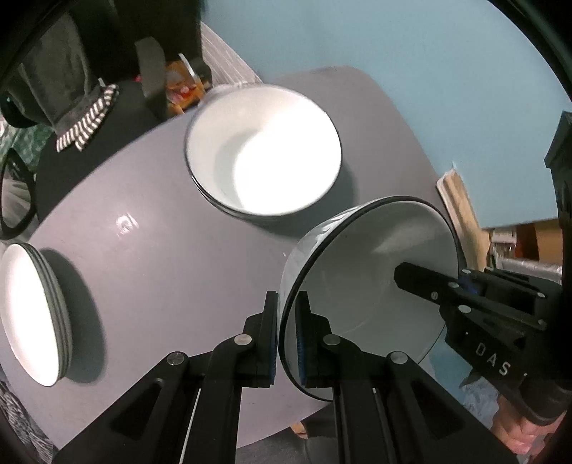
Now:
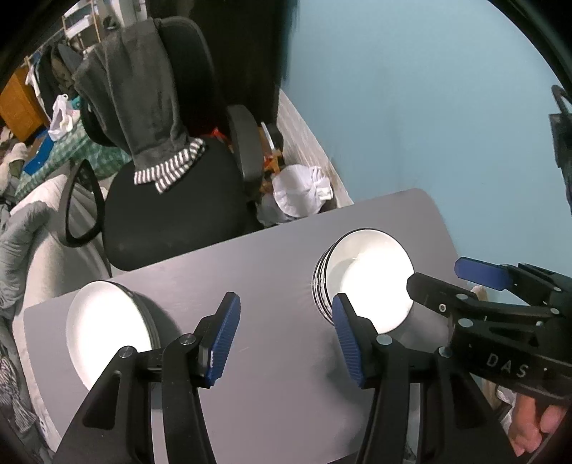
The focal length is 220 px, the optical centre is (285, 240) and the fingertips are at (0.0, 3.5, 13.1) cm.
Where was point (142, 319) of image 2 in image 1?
[41, 280]
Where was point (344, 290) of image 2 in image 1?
[238, 177]
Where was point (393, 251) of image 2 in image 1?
[305, 109]
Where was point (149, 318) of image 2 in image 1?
[51, 277]
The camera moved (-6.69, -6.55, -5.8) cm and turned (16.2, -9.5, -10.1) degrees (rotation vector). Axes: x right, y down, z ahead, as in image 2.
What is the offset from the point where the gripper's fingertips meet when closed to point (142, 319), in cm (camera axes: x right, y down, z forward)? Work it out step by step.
Match in image 1: (41, 280)
Lens distortion: too large to triangulate
Estimated depth ≈ 19.3 cm
Right of the camera ≈ -15.8 cm
Down from the camera ≈ 8.8 cm
Offset = (right, down, depth) − fingertips = (-15.8, 8.8, 19.3) − (0.0, 3.5, 13.1) = (-15.8, 5.3, 6.2) cm
Is that point where the fingertips would close? no
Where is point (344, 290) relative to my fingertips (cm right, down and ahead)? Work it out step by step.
Match in image 1: (238, 177)
Lens distortion: small
Without the rotation = (238, 177) rotated by (-16.2, 9.5, 10.1) degrees = (282, 238)
Parallax in x = 282 − 344 = -62 px
Pixels from centre = 282 − 285 = -3 px
Depth = (focal length × move right − pixels from centre × move ahead) / parallax = (220 × (-6.69) − (-3) × (-5.8)) / (-62) = (-1471.8 − 17.4) / (-62) = -1489.2 / (-62) = 24.0 cm
Right of the camera ≈ 6.7 cm
Down from the camera ≈ 5.7 cm
Offset = (right, down, depth) − fingertips = (6.7, 5.7, 24.0) − (0.0, 3.5, 13.1) = (6.7, 2.2, 10.9) cm
Is that point where the fingertips would close? no
